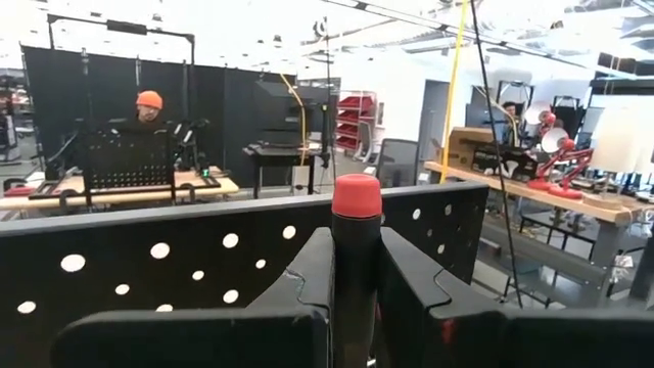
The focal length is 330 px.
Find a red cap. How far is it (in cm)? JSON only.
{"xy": [358, 189], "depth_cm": 9.6}
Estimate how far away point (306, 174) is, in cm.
321.5
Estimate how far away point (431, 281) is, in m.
0.069
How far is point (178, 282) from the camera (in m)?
0.125
